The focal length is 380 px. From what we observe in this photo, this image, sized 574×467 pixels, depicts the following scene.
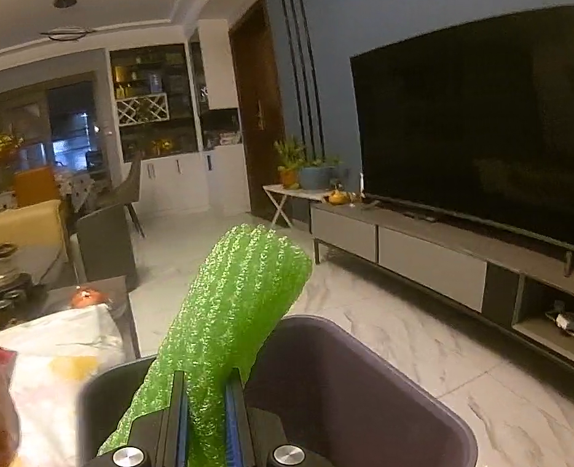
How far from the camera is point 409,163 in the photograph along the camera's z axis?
72.56 inches

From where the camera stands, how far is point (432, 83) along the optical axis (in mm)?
1568

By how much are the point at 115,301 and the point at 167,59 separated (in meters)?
4.58

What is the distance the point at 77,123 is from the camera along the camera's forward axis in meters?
4.24

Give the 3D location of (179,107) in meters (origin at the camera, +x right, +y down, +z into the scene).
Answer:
(-1.329, -1.695, 4.687)

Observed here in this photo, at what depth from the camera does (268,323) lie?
5.07 inches

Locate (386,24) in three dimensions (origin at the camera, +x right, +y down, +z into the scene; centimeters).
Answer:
(62.1, -119.7, 189.4)

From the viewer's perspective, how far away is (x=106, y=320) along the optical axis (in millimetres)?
479

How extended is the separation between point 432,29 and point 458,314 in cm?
135.0

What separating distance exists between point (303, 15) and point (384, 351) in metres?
2.52

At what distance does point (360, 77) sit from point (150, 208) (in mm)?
3508

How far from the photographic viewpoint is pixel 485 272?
1.20 metres

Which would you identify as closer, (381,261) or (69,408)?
(69,408)

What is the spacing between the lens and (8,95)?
375.1cm

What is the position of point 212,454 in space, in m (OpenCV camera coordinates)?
(-0.021, 0.068, 0.102)

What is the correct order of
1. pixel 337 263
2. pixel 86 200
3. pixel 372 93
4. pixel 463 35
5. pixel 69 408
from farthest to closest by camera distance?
pixel 86 200 → pixel 337 263 → pixel 372 93 → pixel 463 35 → pixel 69 408

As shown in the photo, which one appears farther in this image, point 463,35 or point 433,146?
point 433,146

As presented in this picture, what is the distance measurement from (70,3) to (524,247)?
13.740ft

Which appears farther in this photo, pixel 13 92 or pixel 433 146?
pixel 13 92

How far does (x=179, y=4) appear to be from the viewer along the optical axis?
148.15 inches

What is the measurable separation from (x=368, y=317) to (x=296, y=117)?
204.6cm

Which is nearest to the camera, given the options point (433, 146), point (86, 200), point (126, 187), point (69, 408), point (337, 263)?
point (69, 408)

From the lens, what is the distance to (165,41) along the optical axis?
14.430 feet
